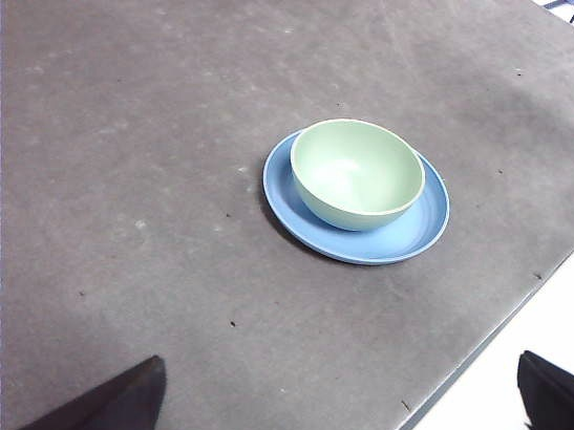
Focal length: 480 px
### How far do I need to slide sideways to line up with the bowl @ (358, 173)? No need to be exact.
Right: 16mm.

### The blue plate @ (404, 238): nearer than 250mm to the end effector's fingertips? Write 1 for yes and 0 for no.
0

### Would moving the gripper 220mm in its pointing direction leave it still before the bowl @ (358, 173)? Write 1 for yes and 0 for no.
1

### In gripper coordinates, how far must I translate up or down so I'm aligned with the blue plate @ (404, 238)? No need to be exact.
Down: 88mm.

